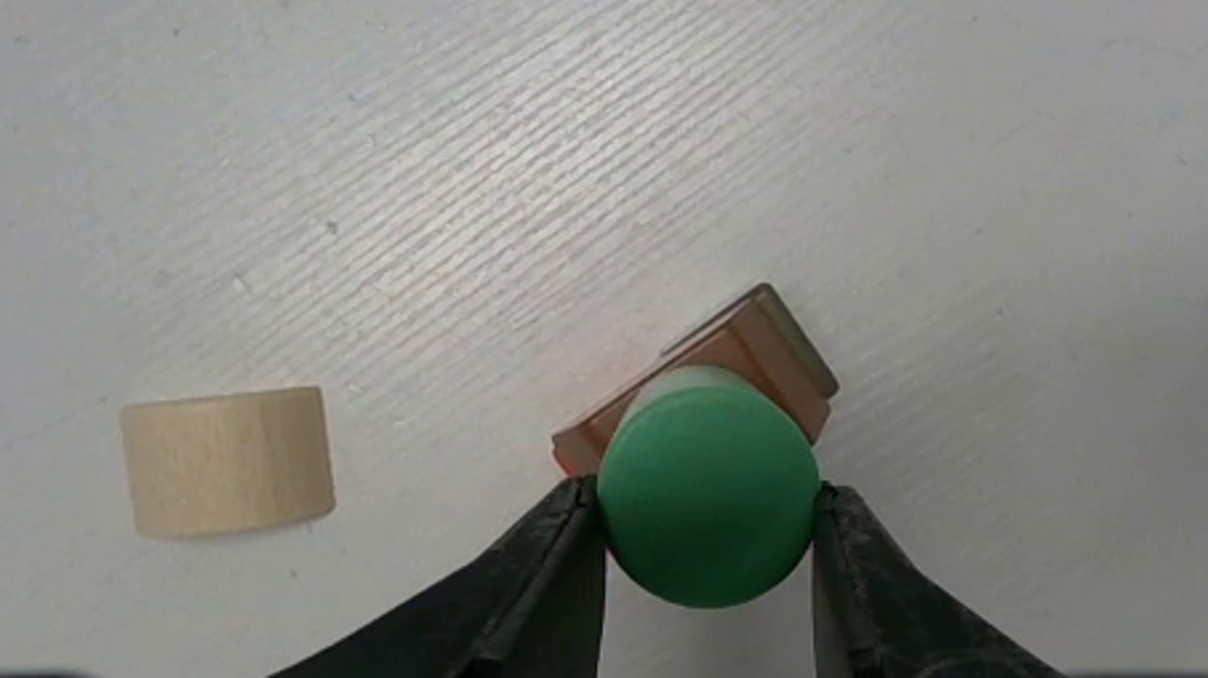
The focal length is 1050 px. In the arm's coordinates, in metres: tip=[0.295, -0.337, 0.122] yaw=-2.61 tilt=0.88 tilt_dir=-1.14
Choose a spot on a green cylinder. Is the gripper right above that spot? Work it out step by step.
Green cylinder: pixel (708, 481)
Going straight down, the gripper lands at: (710, 506)
Error right in the image ~ -0.001 m
Error up in the image ~ 0.004 m
Image right, in the arm's axes = (cos(yaw), sin(yaw)) = (cos(-2.61), sin(-2.61)) = (-0.862, -0.507)
Image up, in the arm's axes = (-sin(yaw), cos(yaw)) = (0.507, -0.862)
Move = error right * image right + error up * image up = -0.001 * (-0.862, -0.507) + 0.004 * (0.507, -0.862) = (0.003, -0.003) m
New position = tip + move = (0.295, -0.337) + (0.003, -0.003) = (0.298, -0.340) m
Distance to move = sqrt(0.003**2 + (-0.003)**2) = 0.004 m
Lined up (within 0.02 m)? 0.004 < 0.02, so yes
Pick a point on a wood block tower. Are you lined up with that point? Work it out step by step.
Wood block tower: pixel (769, 343)
Going straight down, the gripper lands at: (710, 506)
Error right in the image ~ 0.017 m
Error up in the image ~ 0.025 m
Image right, in the arm's axes = (cos(yaw), sin(yaw)) = (cos(-2.61), sin(-2.61)) = (-0.862, -0.507)
Image up, in the arm's axes = (-sin(yaw), cos(yaw)) = (0.507, -0.862)
Move = error right * image right + error up * image up = 0.017 * (-0.862, -0.507) + 0.025 * (0.507, -0.862) = (-0.002, -0.030) m
New position = tip + move = (0.295, -0.337) + (-0.002, -0.030) = (0.293, -0.367) m
Distance to move = sqrt((-0.002)**2 + (-0.030)**2) = 0.030 m
Lined up (within 0.02 m)? 0.030 >= 0.02, so no
